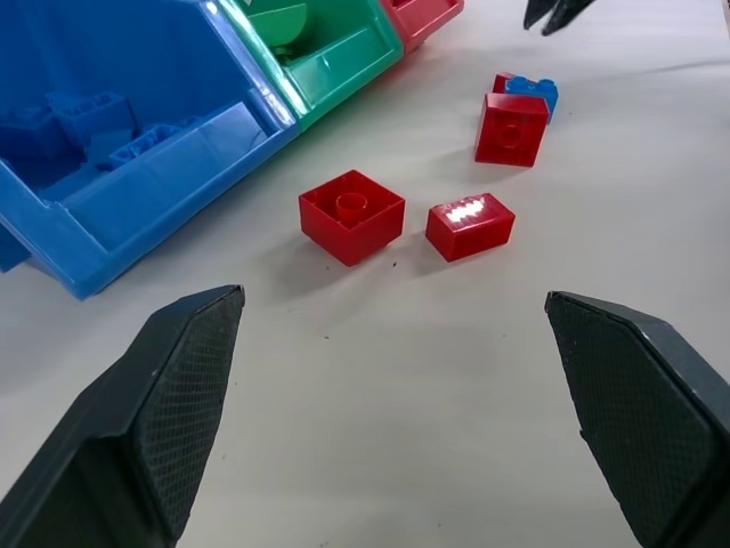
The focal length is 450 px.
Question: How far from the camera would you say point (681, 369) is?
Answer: It's roughly 2.6in from the lens.

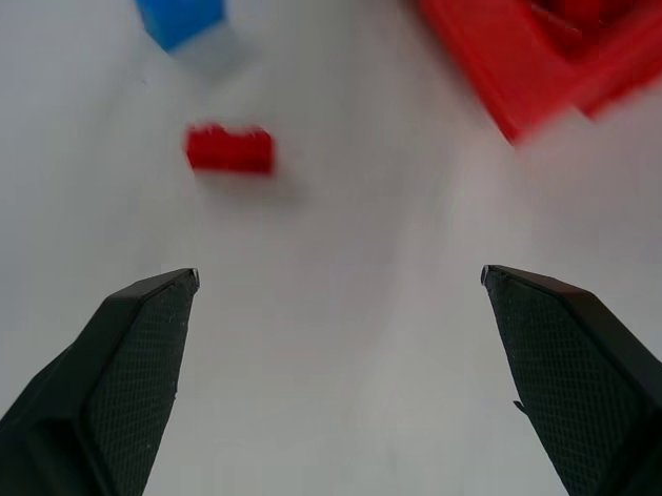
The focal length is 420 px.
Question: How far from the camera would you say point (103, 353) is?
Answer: It's roughly 2.4in from the lens.

